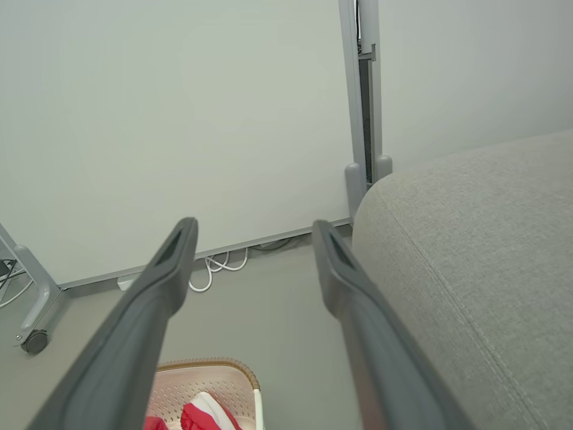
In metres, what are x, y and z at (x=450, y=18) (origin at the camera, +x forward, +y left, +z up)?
(0.614, -0.337, 0.406)

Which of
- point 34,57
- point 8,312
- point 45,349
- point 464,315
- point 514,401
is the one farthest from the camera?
point 8,312

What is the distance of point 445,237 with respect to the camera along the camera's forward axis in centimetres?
31.9

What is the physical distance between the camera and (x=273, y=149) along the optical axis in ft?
2.33

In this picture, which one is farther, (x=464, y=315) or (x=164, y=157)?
(x=164, y=157)

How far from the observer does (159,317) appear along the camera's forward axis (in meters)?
0.07

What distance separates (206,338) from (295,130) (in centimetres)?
54.0

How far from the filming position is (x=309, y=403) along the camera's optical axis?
20.80 inches

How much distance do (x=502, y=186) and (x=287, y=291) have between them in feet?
1.74

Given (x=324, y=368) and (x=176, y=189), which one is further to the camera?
(x=176, y=189)

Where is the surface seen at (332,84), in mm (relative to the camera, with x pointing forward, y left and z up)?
(655, -101, 290)

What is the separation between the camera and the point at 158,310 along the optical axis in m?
0.07

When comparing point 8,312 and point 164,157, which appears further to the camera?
point 8,312

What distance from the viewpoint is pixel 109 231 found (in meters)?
0.76

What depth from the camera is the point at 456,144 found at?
77.2cm

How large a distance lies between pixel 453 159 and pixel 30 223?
3.241 ft

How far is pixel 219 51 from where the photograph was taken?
58.7cm

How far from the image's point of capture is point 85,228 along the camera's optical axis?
29.37 inches

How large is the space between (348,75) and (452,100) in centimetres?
26.0

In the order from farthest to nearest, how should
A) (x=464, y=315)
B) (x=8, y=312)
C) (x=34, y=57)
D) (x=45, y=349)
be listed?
1. (x=8, y=312)
2. (x=45, y=349)
3. (x=34, y=57)
4. (x=464, y=315)

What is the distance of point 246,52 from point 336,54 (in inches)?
7.55

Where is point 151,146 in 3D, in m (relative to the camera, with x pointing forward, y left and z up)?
(0.662, 0.321, 0.163)

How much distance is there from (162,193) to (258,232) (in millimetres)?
282
